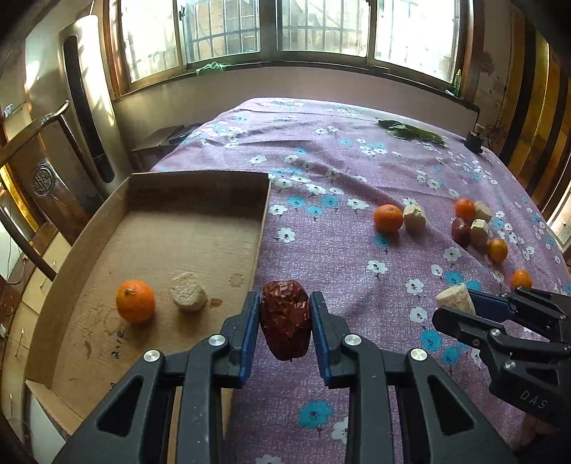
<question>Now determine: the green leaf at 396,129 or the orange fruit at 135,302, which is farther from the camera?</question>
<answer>green leaf</answer>
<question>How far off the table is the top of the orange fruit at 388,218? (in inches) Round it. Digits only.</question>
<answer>1</answer>
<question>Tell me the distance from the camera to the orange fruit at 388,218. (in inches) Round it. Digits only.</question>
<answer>9</answer>
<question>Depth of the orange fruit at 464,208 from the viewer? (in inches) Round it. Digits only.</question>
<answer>9</answer>
